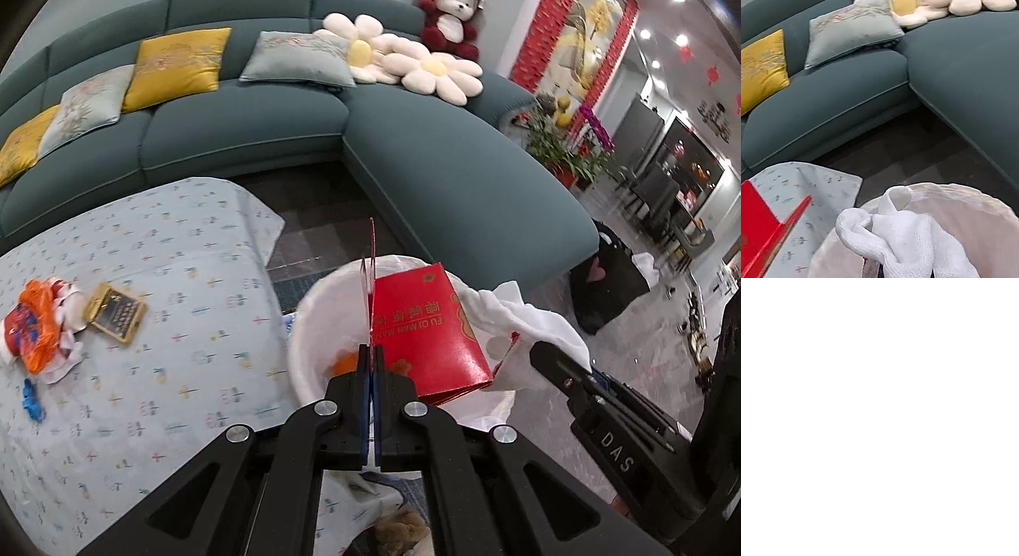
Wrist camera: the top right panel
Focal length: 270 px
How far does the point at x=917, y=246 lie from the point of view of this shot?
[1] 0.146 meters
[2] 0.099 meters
2
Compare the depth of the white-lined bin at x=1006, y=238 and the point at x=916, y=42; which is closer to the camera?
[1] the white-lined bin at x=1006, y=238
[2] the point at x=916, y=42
1
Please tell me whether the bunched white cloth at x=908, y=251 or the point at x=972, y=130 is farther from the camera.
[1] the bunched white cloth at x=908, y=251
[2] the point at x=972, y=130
2
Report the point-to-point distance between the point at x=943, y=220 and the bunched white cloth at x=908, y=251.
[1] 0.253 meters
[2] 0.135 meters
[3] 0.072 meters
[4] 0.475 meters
1
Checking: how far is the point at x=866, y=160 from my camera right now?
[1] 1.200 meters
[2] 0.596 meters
1
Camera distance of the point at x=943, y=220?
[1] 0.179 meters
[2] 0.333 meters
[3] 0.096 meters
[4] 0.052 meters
2
